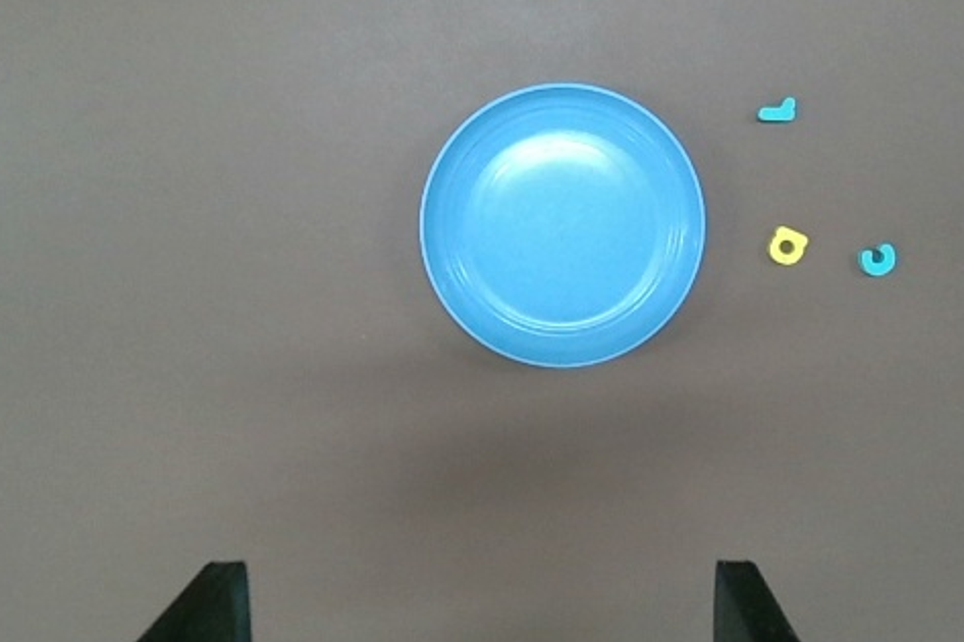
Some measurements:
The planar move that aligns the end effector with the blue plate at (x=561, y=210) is 2.9 cm to the right and 7.6 cm up.
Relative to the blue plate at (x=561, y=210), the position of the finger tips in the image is lower.
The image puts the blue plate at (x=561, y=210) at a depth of 56.3 cm.
